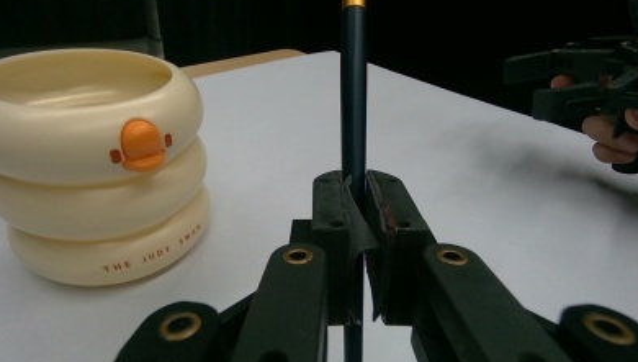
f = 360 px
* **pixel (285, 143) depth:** 34.0 cm
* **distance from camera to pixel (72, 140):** 13.7 cm
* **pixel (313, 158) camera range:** 32.6 cm
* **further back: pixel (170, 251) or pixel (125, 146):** Pixel (170, 251)
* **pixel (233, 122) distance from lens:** 36.5 cm
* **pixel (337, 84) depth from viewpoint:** 50.2 cm
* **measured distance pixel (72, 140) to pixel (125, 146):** 1.8 cm
